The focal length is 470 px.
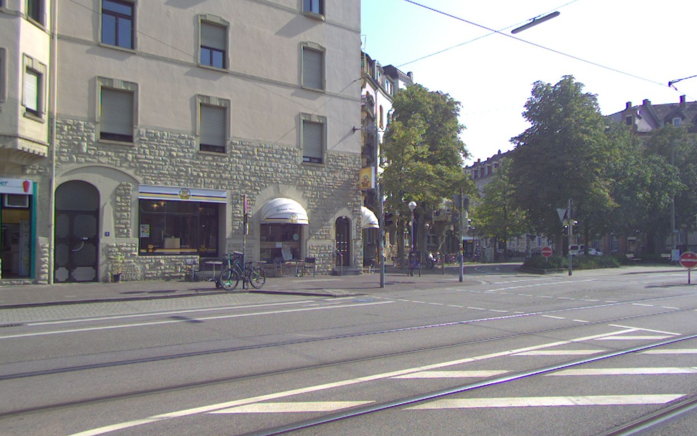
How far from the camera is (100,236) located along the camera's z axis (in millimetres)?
16730

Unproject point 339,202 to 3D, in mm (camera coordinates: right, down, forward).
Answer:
(-491, -727, 23339)

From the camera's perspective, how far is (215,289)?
1518cm

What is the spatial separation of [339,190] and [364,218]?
2.29 metres

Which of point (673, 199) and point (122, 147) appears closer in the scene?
point (122, 147)

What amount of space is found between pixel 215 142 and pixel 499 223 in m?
41.6

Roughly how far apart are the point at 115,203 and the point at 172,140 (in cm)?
332

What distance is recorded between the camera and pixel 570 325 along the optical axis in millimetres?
8580

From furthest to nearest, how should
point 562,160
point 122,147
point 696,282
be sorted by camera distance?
point 562,160 > point 696,282 > point 122,147

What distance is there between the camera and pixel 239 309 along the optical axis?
36.5 feet

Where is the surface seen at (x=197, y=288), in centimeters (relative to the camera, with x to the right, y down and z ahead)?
(-490, 218, 1489)

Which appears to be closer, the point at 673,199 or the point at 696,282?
the point at 696,282

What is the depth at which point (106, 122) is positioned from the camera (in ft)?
56.7

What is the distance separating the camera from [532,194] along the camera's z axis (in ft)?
120

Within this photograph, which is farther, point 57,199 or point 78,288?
point 57,199

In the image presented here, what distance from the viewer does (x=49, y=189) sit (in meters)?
15.8

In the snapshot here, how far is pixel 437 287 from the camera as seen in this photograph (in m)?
17.1

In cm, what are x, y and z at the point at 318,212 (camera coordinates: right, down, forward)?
(-146, -26, 2260)

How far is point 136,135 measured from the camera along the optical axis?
17.7m

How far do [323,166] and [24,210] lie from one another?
42.6 ft

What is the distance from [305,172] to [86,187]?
943 cm

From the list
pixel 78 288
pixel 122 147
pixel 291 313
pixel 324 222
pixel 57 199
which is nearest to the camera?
pixel 291 313

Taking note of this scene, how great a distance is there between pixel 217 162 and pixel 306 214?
16.0 ft
